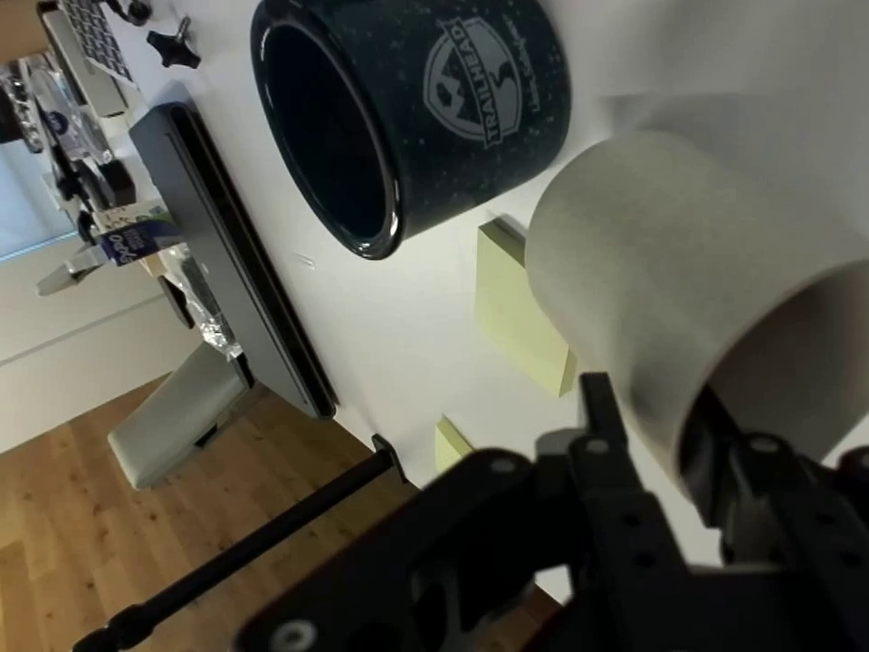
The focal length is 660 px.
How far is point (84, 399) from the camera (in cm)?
368.3
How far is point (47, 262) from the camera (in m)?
3.50
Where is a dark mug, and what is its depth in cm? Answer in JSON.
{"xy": [422, 117], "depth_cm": 23.4}
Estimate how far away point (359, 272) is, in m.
0.57
